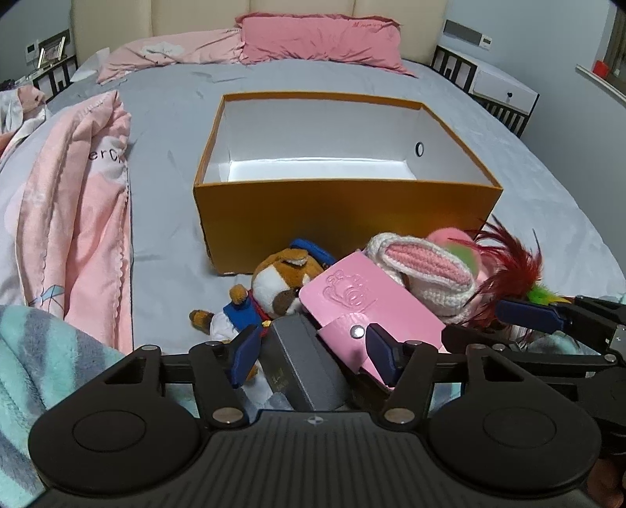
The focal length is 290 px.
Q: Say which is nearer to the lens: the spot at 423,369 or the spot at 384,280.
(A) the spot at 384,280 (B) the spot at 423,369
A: B
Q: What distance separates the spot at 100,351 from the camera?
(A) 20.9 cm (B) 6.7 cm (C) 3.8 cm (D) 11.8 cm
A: D
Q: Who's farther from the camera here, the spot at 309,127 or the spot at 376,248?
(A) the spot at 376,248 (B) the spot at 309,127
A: B
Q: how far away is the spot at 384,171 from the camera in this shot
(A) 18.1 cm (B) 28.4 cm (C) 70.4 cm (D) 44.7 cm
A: D
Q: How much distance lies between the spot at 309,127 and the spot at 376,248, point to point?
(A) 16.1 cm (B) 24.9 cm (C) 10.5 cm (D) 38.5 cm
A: B
